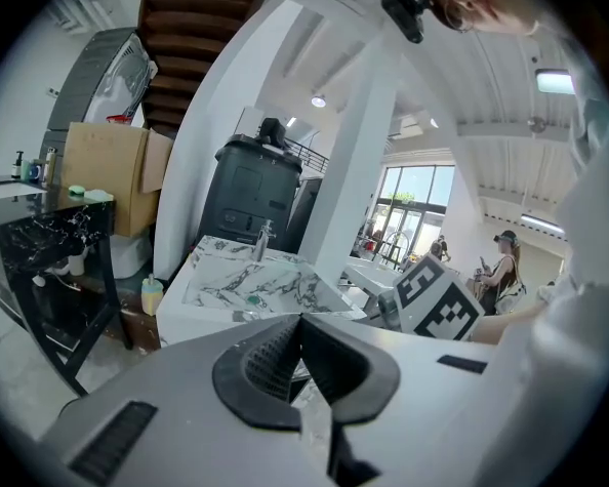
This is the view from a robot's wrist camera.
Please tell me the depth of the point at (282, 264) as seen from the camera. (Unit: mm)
Approx. 659 mm

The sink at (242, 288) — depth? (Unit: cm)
Approx. 57.3 cm

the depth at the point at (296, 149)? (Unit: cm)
Approx. 586.3 cm

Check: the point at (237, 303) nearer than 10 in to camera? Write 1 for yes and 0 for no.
0

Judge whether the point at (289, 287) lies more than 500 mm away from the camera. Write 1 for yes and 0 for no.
1

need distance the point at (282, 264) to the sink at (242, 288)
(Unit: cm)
Approx. 19.6 cm

